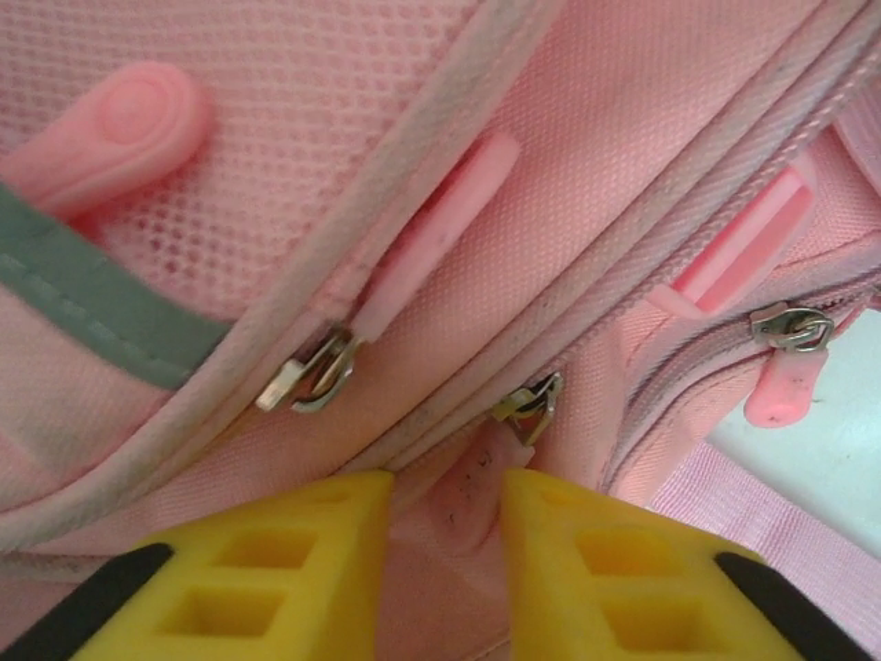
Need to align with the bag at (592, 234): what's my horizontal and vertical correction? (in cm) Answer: right: 2.0 cm, up: 4.8 cm
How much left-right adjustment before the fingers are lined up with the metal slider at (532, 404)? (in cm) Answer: right: 1.5 cm
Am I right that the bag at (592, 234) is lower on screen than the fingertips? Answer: no
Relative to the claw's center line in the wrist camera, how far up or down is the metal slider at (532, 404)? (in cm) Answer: up: 1.7 cm
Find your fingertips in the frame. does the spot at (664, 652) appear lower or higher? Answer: lower
